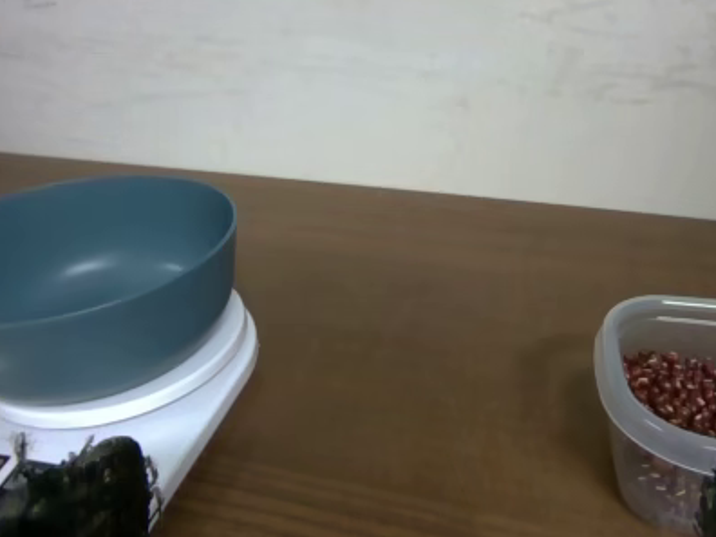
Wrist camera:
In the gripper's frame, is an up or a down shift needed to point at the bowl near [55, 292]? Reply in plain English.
In the gripper's frame, the vertical direction toward the bowl near [55, 292] is down.
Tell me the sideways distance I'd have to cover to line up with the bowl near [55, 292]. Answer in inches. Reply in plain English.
The horizontal offset in the image from the tool tip to the bowl near [55, 292] is 9.4 in to the left.
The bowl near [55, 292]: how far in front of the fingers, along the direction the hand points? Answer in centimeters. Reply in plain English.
The along-axis distance from the fingertips to the bowl near [55, 292] works out to 25.0 cm.
